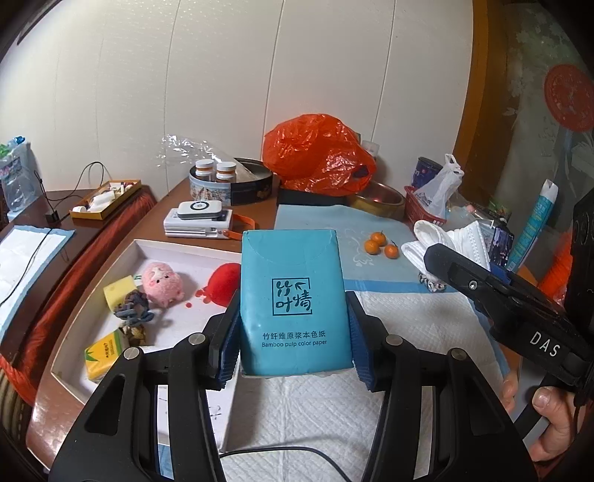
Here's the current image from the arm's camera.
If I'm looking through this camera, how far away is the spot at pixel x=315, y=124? 53 centimetres
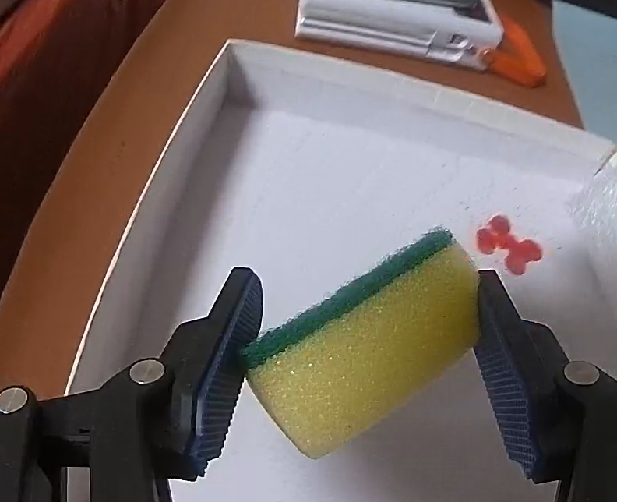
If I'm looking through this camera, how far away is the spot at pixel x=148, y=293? 20 centimetres
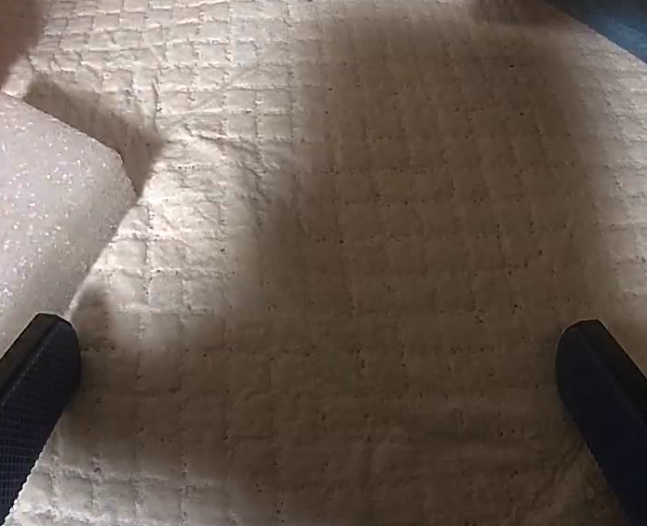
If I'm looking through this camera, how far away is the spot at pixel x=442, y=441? 11 centimetres
